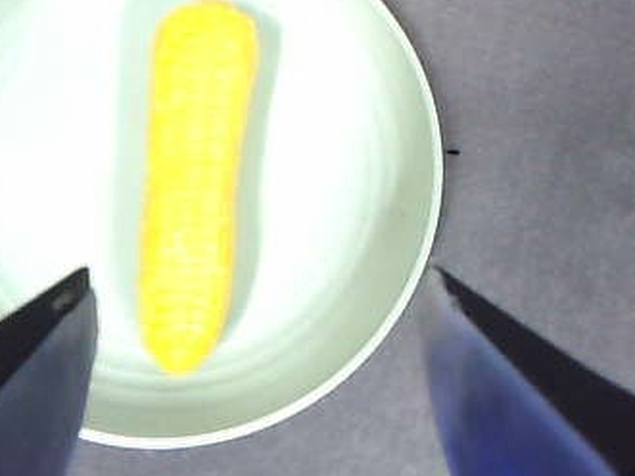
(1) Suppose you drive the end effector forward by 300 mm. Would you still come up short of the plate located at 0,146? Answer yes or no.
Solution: no
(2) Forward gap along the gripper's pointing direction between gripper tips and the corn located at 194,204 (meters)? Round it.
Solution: 0.15 m
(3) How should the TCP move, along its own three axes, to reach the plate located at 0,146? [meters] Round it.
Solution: 0.10 m left, 0.06 m down, 0.19 m forward
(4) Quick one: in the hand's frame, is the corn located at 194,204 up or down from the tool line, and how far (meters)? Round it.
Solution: 0.06 m down
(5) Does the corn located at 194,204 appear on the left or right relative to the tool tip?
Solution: left
